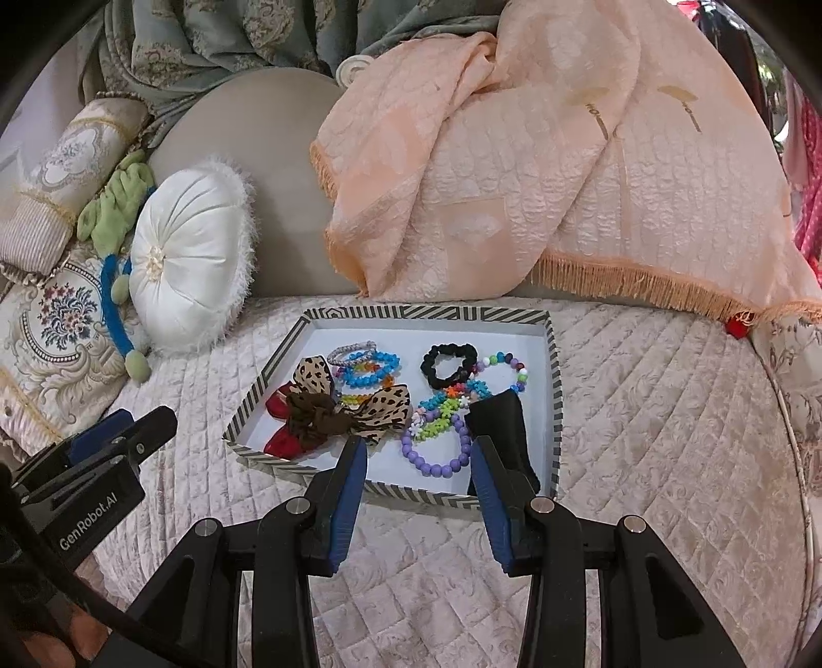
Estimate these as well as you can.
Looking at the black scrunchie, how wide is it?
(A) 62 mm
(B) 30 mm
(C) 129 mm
A
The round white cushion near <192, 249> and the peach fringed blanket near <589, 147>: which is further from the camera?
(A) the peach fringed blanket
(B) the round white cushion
B
